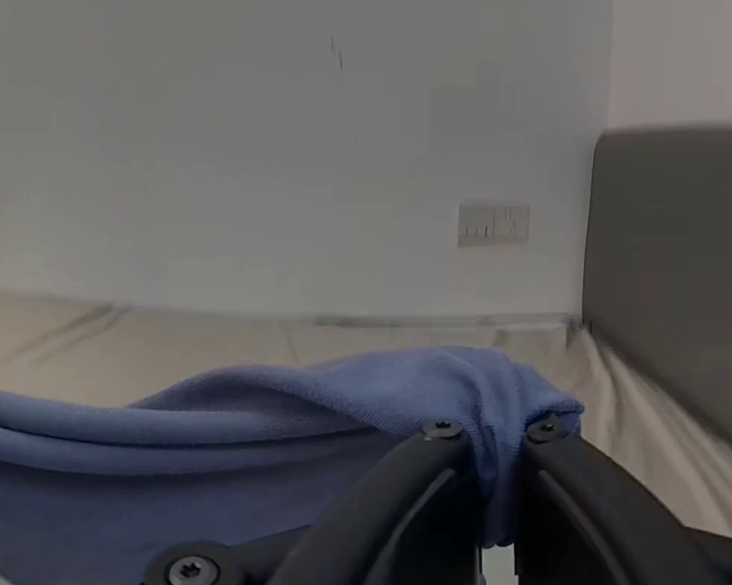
How far is it from the spot at 150,295 over to the spot at 731,205 (mm)? Roughly is fine. Number only.
Answer:
1297
Of the spot at 150,295 and the spot at 199,102, which one is farther from the camera?
Answer:
spot at 150,295
the spot at 731,205 further from lens than the spot at 234,27
(yes/no)
Answer:
No.
quick check: the spot at 693,37 or the spot at 464,21 closer to cam?
Answer:
spot at 693,37
